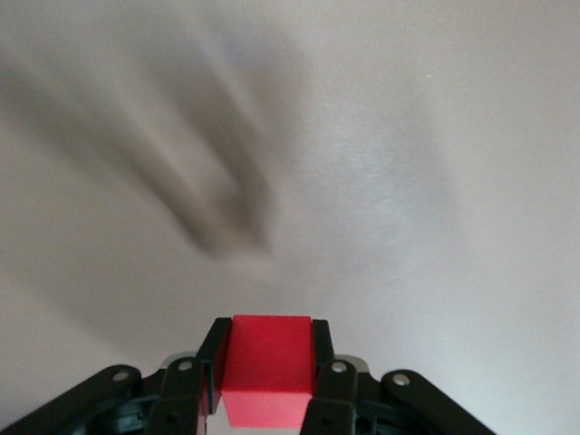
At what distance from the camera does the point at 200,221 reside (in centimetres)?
18.8

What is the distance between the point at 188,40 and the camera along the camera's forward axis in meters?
0.14

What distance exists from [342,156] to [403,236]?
64 mm

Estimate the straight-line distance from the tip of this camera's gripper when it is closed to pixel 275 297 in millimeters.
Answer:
60

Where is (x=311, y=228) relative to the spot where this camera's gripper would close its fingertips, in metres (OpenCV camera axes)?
(0.021, -0.058, 0.030)

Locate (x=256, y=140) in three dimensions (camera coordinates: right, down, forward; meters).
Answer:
(-0.017, -0.038, 0.166)

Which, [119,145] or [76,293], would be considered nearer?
[119,145]

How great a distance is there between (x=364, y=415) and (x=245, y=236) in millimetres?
113

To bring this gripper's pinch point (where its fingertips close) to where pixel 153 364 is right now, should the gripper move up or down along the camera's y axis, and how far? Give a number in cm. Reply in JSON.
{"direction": "down", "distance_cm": 4.3}

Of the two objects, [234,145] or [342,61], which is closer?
[342,61]

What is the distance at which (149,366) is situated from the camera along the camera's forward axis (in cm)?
25.4

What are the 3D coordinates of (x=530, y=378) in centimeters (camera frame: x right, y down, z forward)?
(20.8, 13.7, 30.5)

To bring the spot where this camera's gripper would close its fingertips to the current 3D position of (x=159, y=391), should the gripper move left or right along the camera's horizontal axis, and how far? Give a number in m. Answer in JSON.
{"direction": "left", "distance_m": 0.031}

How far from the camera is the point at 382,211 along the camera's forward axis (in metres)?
0.19

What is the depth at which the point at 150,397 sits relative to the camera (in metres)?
0.11

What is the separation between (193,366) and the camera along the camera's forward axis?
0.385ft

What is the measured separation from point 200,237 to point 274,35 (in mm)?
108

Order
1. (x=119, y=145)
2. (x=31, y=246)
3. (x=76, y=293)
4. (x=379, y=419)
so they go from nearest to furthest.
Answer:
(x=379, y=419) < (x=119, y=145) < (x=31, y=246) < (x=76, y=293)

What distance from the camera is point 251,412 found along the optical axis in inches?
5.51

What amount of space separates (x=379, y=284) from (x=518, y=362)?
0.556 feet

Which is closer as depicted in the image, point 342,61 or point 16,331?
point 342,61

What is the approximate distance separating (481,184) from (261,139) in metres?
0.12

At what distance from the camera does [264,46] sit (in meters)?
0.14

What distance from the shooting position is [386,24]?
5.51 inches

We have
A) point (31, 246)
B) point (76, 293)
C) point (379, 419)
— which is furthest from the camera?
point (76, 293)

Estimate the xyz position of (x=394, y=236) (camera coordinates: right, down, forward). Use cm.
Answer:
(5.8, 0.9, 20.1)

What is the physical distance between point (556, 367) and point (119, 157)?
0.37 meters
